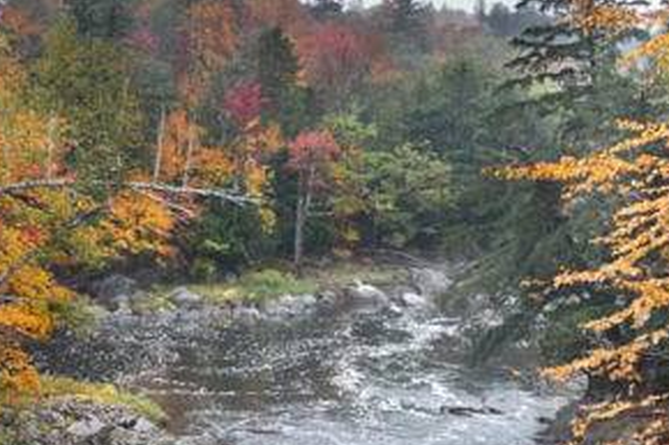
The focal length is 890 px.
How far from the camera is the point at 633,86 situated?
26456 mm

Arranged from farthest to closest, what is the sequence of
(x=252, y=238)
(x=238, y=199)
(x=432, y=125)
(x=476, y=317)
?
(x=432, y=125) → (x=252, y=238) → (x=476, y=317) → (x=238, y=199)

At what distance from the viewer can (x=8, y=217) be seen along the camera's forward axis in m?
21.6

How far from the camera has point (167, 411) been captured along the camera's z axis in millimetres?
25259

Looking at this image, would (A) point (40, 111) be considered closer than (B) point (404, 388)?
No

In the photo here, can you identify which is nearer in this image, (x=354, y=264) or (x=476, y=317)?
(x=476, y=317)

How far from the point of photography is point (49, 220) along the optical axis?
20.0m

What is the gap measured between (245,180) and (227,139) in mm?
5087

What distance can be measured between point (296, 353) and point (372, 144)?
3267 centimetres

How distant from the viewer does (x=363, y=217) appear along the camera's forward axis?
63.5m

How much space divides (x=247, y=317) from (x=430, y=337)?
9298mm

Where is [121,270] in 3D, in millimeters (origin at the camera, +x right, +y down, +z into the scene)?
(-11359, 2549, 46400)

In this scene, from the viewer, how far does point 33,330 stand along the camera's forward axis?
660 inches

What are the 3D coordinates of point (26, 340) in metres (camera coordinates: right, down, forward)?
(-11.44, 4.34, 31.76)

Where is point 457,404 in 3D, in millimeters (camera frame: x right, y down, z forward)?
(3943, 5971, 29542)

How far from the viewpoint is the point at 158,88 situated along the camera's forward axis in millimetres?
50605

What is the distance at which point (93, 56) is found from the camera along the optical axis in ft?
143

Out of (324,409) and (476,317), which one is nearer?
(324,409)

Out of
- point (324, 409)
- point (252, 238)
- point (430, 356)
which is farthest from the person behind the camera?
point (252, 238)

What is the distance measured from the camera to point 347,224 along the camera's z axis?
6194 cm

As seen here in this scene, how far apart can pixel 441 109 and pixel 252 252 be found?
21423 mm

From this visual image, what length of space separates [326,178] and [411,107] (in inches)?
586

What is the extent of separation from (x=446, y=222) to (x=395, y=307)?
12.4 meters
